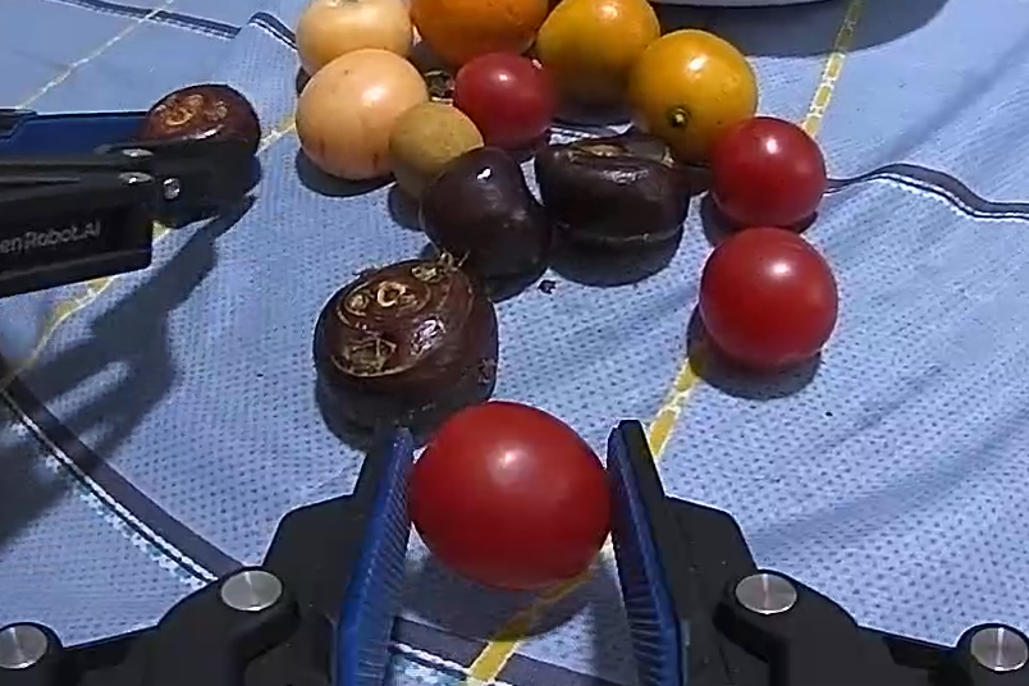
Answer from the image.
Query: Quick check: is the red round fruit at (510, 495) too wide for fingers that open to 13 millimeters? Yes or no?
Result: Yes.
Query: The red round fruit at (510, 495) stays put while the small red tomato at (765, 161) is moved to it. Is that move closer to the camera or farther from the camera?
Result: Closer.
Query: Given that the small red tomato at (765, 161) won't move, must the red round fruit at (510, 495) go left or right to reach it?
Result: Right.
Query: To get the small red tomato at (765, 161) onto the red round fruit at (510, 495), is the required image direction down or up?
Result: Down.
